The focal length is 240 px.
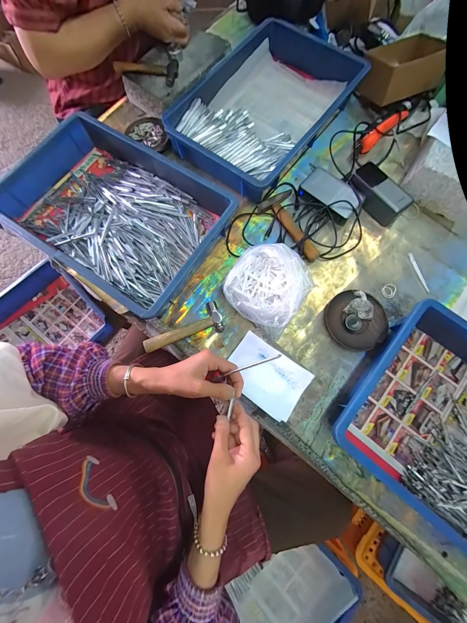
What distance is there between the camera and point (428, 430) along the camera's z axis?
0.407 m

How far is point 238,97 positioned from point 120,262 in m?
0.524

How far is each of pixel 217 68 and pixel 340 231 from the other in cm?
46.6

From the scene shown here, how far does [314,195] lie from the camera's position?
0.508 meters

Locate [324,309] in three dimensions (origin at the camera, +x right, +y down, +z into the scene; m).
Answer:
(0.181, -0.005, 0.470)

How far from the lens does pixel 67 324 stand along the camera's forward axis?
27.09 inches

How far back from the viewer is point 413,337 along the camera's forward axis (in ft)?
1.470

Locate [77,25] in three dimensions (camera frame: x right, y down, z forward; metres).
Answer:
(-0.317, -0.579, 0.479)

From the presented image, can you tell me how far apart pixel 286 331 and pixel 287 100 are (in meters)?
0.586

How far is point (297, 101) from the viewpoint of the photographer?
1.944 feet

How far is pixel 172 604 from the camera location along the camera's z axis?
26.7 cm

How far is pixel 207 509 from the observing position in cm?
28.6

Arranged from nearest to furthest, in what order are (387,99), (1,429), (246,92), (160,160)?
1. (1,429)
2. (160,160)
3. (387,99)
4. (246,92)

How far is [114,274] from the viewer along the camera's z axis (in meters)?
0.465

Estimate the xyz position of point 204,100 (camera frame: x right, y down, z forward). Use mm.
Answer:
(-66, -473, 529)

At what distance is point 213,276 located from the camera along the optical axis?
0.490 meters

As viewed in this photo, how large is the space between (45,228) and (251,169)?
1.497 feet

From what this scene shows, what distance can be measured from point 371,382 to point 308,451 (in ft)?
0.504

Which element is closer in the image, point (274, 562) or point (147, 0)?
point (147, 0)

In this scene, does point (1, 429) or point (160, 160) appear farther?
point (160, 160)

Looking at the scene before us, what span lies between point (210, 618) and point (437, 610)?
0.643m

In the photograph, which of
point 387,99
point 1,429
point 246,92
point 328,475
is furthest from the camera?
point 246,92

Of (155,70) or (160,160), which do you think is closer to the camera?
(160,160)
